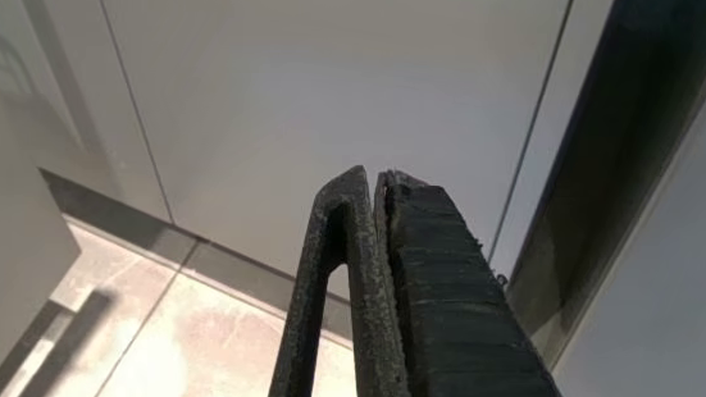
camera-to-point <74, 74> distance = 68.2 centimetres
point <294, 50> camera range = 54.2 centimetres
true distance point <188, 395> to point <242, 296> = 12.2 centimetres
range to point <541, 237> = 60.4 centimetres
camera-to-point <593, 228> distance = 54.5 centimetres
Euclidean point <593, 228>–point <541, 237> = 6.3 centimetres
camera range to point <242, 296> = 89.9 centimetres
